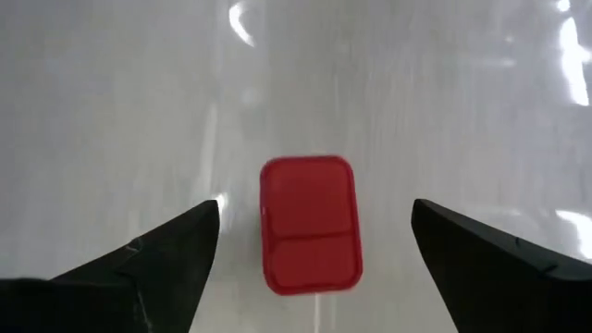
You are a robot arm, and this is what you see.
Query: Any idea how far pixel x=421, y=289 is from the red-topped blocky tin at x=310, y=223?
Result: ~13.7cm.
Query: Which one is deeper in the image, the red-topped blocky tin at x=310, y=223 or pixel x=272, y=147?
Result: Pixel x=272, y=147.
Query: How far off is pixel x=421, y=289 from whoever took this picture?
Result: ~22.4cm.
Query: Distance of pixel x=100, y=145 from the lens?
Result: ~22.0cm.
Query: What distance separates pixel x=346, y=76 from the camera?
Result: ~25.1cm.
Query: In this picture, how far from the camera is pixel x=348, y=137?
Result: ~24.1cm.
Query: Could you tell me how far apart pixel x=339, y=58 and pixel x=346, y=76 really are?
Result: ~1.7cm.
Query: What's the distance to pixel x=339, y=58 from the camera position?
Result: ~25.4cm.
